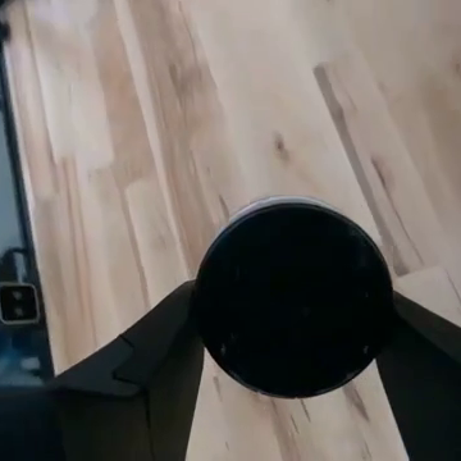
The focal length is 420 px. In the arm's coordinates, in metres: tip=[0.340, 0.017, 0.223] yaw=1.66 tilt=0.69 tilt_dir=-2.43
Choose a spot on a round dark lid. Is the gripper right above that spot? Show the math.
Round dark lid: pixel (293, 309)
Where the gripper would land: (291, 305)
Offset right in the image: about 0.007 m
Offset up in the image: about -0.001 m
Image right, in the arm's axes = (cos(yaw), sin(yaw)) = (cos(1.66), sin(1.66)) = (-0.089, 0.996)
Image up, in the arm's axes = (-sin(yaw), cos(yaw)) = (-0.996, -0.089)
Move = offset right * image right + offset up * image up = 0.007 * (-0.089, 0.996) + (-0.001) * (-0.996, -0.089) = (0.000, 0.007) m
Goal = tip + move = (0.340, 0.017) + (0.000, 0.007) = (0.340, 0.024) m
Distance to move = sqrt(0.000^2 + 0.007^2) = 0.007 m
Lined up (within 0.02 m)? 0.007 < 0.02, so yes
